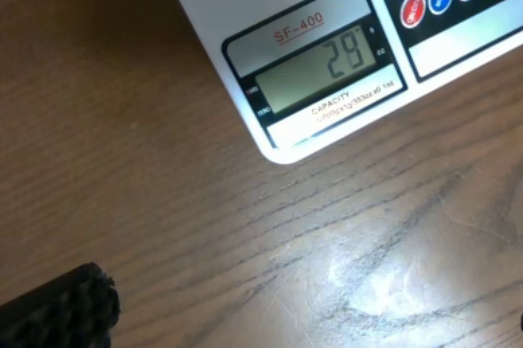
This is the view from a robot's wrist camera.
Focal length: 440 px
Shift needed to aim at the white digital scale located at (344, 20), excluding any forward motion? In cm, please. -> right 0.8 cm, up 3.6 cm
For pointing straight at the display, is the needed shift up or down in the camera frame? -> up
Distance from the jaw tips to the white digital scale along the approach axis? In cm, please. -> approximately 12.3 cm
